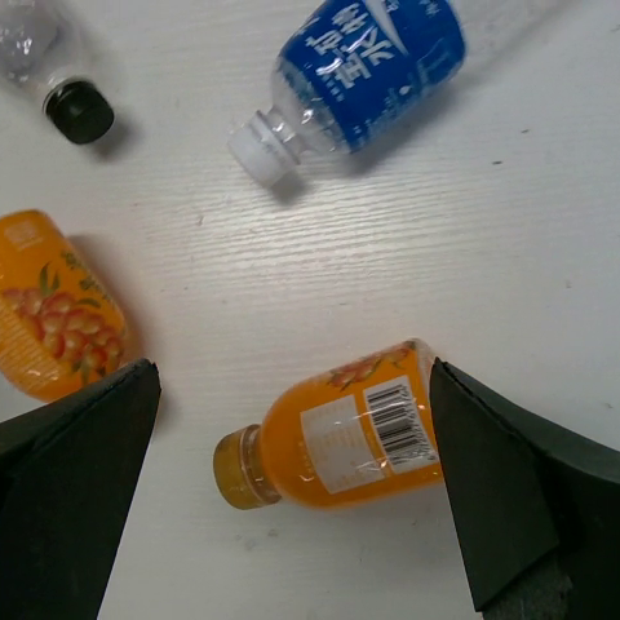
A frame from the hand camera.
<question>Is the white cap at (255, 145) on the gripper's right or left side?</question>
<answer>left</answer>
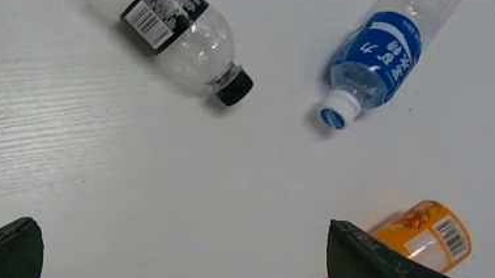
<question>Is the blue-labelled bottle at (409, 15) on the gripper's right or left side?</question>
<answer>right</answer>
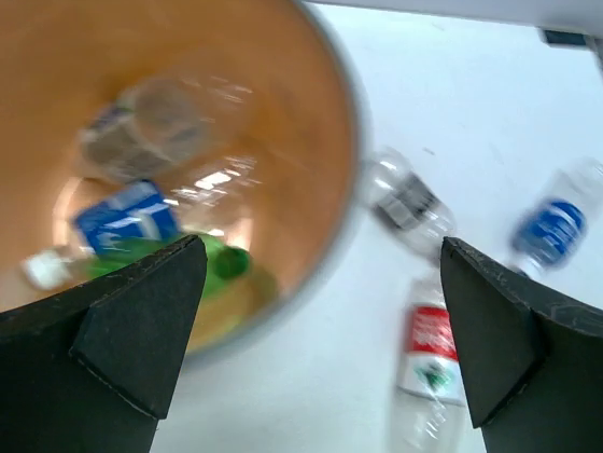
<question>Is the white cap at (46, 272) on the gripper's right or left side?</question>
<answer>left</answer>
